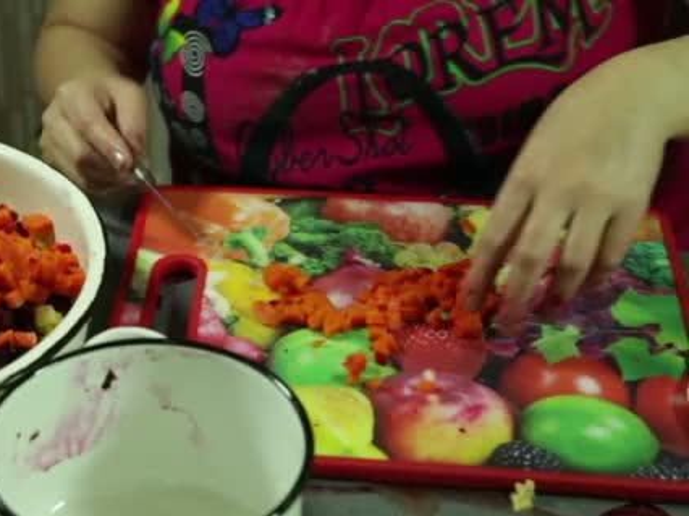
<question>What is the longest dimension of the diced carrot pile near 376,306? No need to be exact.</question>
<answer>0.14 m.</answer>
